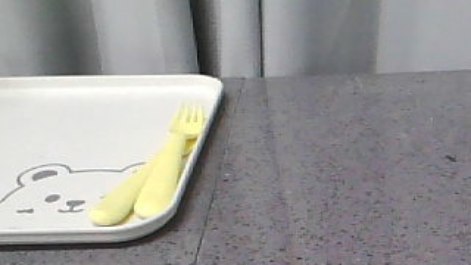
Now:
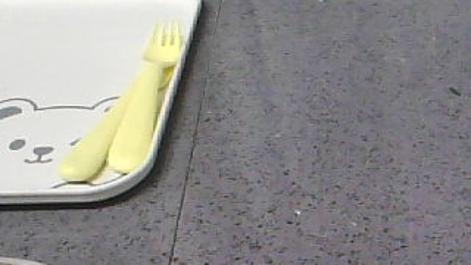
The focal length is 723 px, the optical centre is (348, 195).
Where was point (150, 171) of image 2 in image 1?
[173, 217]
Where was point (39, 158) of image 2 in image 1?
[71, 208]
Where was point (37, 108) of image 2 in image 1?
[71, 171]
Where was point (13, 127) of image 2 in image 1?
[49, 185]
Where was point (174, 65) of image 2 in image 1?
[196, 138]
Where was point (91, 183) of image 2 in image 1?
[119, 226]
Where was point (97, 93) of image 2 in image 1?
[126, 159]
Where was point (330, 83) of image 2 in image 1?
[337, 152]
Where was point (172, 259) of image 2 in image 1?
out of view
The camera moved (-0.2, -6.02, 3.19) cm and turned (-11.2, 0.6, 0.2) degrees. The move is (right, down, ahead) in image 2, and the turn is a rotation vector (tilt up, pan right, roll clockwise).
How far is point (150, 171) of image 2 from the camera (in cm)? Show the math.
Same point in image 1: (173, 217)
Lens distortion: small
Corrected for the turn = (173, 217) rotated by (11.2, -0.6, -0.2) degrees = (162, 75)
Parallax in y = 75 - 171 = -96 px
Pixels from centre = 75 - 195 = -120 px
Depth = (focal length * move down - pixels from centre * move ahead) / parallax = (723 * (-6.02) - (-120) * 3.19) / (-96) = (-4352.46 - (-382.8)) / (-96) = -3969.66 / (-96) = 41.4 cm
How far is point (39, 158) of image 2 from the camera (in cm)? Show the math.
Same point in image 1: (71, 208)
Lens distortion: small
Corrected for the turn = (71, 208) rotated by (11.2, -0.6, -0.2) degrees = (58, 66)
Parallax in y = 66 - 158 = -92 px
Pixels from centre = 66 - 195 = -129 px
Depth = (focal length * move down - pixels from centre * move ahead) / parallax = (723 * (-6.02) - (-129) * 3.19) / (-92) = (-4352.46 - (-411.51)) / (-92) = -3940.95 / (-92) = 42.8 cm
